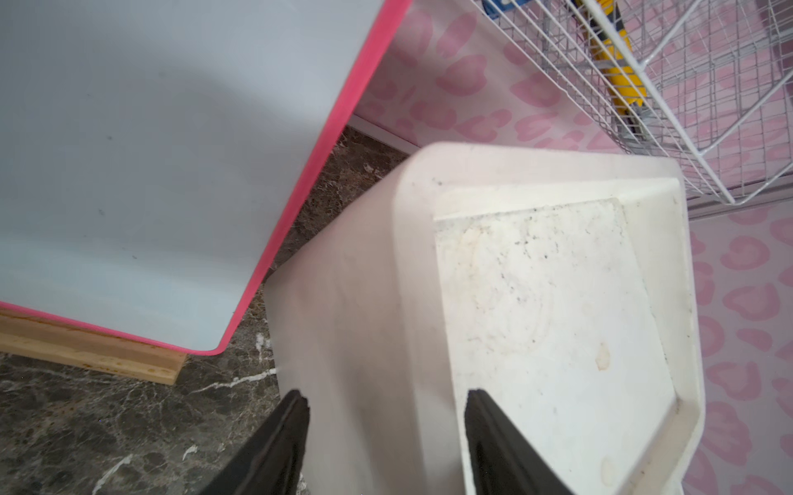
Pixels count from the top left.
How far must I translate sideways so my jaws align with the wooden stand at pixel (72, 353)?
Left by 0.213 metres.

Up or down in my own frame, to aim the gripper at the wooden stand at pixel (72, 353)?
Down.

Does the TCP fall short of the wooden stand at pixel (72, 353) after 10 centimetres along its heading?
No.

